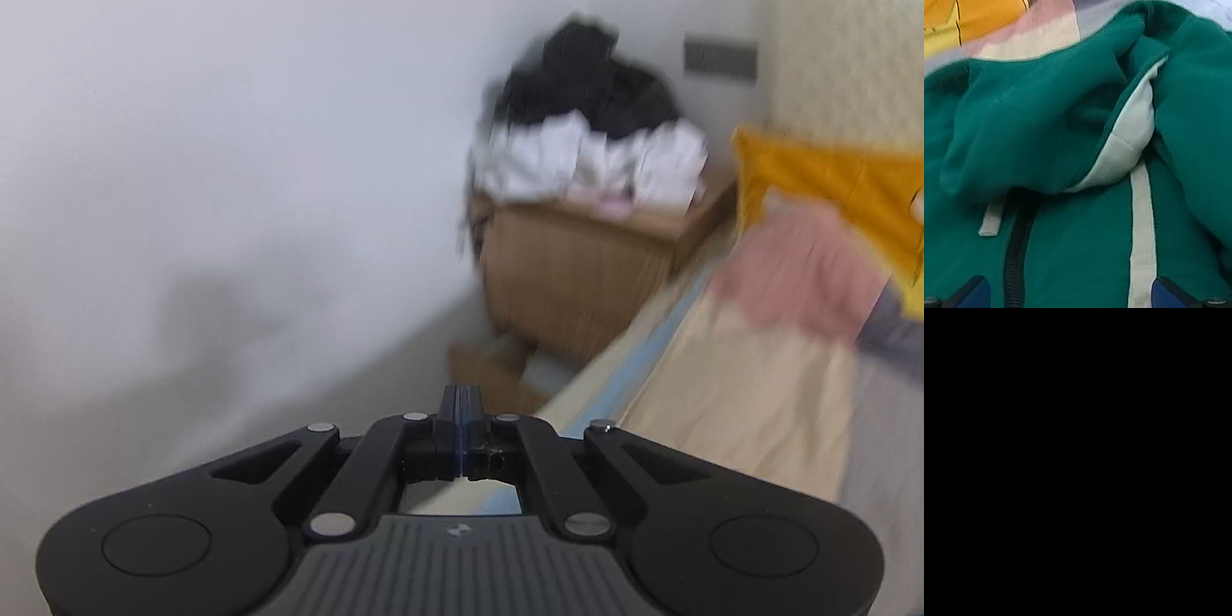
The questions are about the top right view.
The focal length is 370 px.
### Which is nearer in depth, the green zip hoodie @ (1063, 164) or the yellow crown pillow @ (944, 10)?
the green zip hoodie

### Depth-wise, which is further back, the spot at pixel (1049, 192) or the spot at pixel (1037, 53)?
the spot at pixel (1037, 53)

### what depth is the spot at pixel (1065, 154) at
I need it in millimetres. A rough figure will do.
258 mm

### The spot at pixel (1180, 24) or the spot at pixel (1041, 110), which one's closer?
the spot at pixel (1041, 110)

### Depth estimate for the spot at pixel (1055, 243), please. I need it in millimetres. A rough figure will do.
231 mm

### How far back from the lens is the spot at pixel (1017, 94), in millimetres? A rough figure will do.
271 mm

